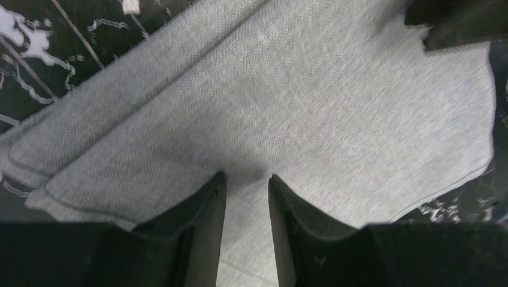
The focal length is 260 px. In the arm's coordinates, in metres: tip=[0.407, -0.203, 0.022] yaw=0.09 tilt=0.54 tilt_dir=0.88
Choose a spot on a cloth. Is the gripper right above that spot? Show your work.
Cloth: at (307, 97)
Where the gripper would land: (243, 174)
Offset right in the picture ≈ 0.038 m
Offset up in the picture ≈ 0.042 m
Picture right, in the arm's axes = (cos(yaw), sin(yaw)) = (cos(0.09), sin(0.09)) = (0.996, 0.090)
Picture up, in the arm's axes = (-sin(yaw), cos(yaw)) = (-0.090, 0.996)
Move = offset right * picture right + offset up * picture up = 0.038 * (0.996, 0.090) + 0.042 * (-0.090, 0.996) = (0.034, 0.045) m
Goal = tip + move = (0.407, -0.203) + (0.034, 0.045) = (0.441, -0.158) m
Length of the move = sqrt(0.034^2 + 0.045^2) = 0.056 m
Lined up (within 0.02 m)? 0.056 >= 0.02, so no
